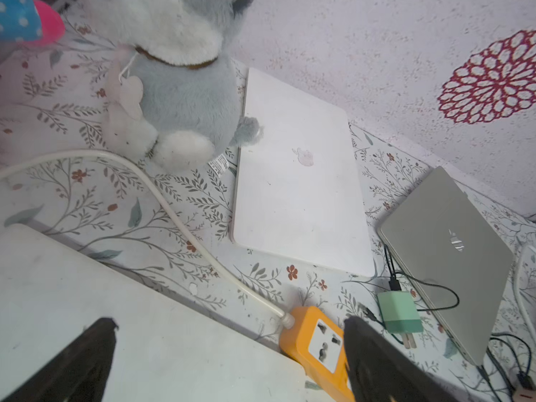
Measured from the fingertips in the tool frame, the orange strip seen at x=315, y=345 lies 8 cm to the right, 14 cm down and 8 cm forward.
